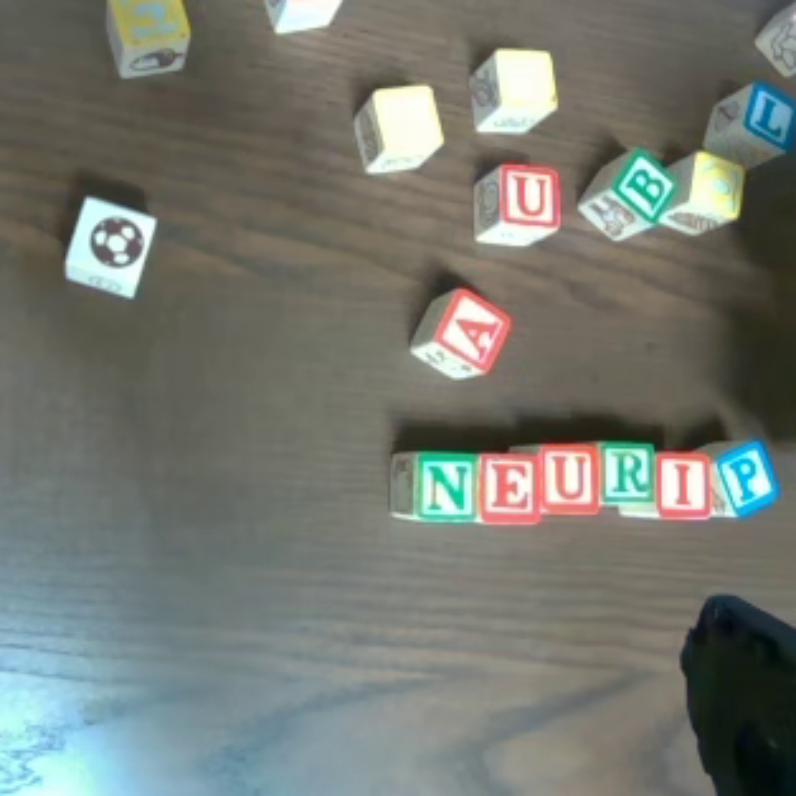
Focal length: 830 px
would the patterned cube located at column 465, row 328 be more than 2cm across
Answer yes or no.
=> yes
how wide is the red-faced cube located at column 520, row 188, more than 7cm? Answer yes or no.
=> no
What's the depth to the red-faced cube located at column 520, row 188?
=> That's 38.7cm.
Tell me the distance from the viewpoint to the patterned cube located at column 465, row 328.
=> It's about 36.9cm away.
Estimate the distance from the camera to the yellow-faced cube located at column 148, row 24.
=> Somewhere near 35.4cm.
